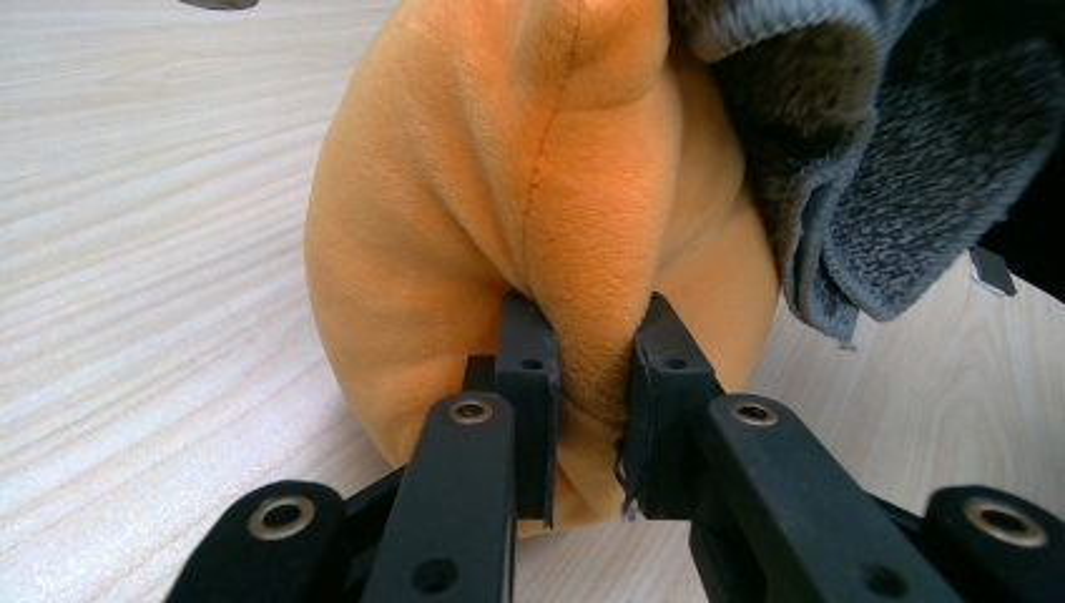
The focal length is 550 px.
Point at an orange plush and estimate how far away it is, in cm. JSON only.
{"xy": [531, 167], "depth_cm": 7.7}
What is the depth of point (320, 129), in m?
0.257
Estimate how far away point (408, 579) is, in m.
0.047
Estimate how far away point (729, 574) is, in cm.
6.5
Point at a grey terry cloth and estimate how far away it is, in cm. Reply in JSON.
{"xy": [897, 106], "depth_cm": 11.9}
